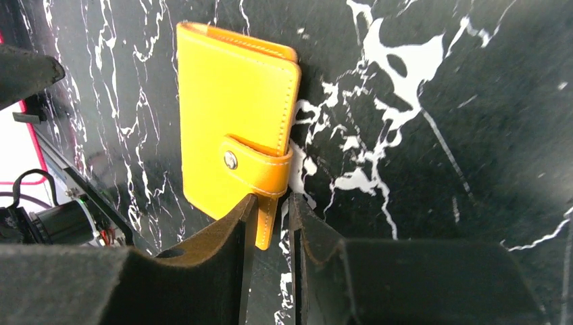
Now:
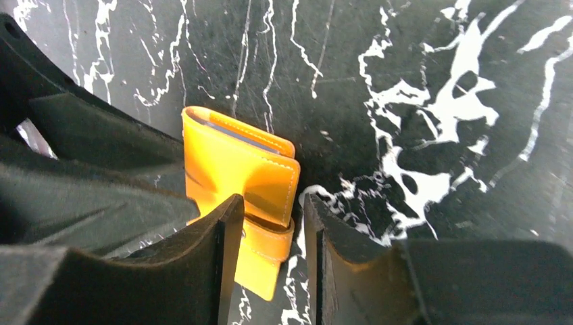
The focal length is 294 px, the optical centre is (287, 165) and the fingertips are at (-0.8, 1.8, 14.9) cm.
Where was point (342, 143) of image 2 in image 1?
[320, 36]
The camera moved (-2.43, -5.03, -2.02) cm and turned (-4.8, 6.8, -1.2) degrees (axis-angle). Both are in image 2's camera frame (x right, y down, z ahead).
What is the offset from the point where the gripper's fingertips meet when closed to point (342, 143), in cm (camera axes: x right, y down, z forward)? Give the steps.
Match in image 1: (320, 36)
Lens distortion: small
Without the rotation = (320, 36) rotated by (4.8, -6.8, 1.2) degrees = (289, 7)
Disparity in y = 7 − 143 = -136 px
Pixels from centre = 7 − 165 = -158 px
Depth = (focal length × move down − pixels from centre × move ahead) ÷ disparity = (294 × (-5.03) − (-158) × (-2.02)) ÷ (-136) = (-1478.82 − 319.16) ÷ (-136) = -1797.98 ÷ (-136) = 13.2 cm
Right of the camera = (x − centre x) × depth ÷ focal length = (342 − 287) × 13.2 ÷ 294 = 2.5 cm
Down from the camera = (y − centre y) × depth ÷ focal length = (143 − 165) × 13.2 ÷ 294 = -1.0 cm
From the fingertips = (right, down, depth) − fingertips = (2.5, -1.0, 13.2) − (-0.8, 1.8, 14.9) = (3.3, -2.8, -1.7) cm
Would the fingertips close on that exact spot? no
